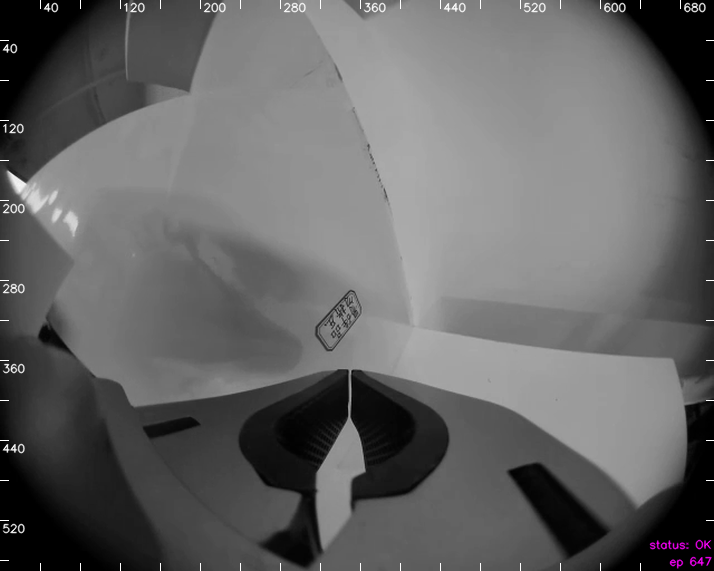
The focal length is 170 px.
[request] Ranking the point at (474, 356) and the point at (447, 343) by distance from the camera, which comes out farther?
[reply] The point at (447, 343)
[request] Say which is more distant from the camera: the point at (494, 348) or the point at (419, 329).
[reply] The point at (419, 329)
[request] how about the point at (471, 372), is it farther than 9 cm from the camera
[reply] Yes
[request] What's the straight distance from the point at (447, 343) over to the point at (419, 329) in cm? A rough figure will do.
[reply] 5 cm
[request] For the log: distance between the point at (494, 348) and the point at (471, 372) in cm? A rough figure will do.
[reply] 5 cm
